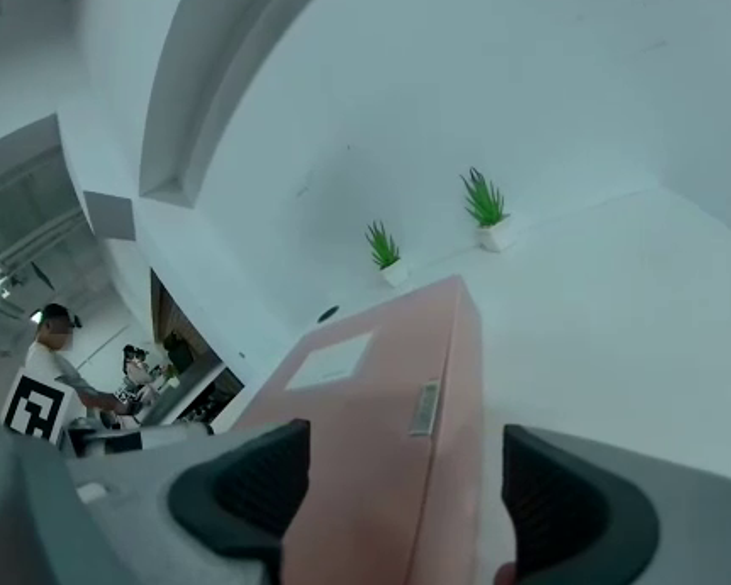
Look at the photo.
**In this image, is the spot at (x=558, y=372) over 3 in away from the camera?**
Yes.

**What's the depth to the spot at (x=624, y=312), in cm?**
15.2 cm.

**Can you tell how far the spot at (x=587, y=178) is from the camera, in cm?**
28.2 cm.

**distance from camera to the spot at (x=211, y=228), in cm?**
95.2 cm.

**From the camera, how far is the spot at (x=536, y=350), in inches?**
7.5 in.

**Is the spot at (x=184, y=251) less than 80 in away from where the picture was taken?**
Yes.

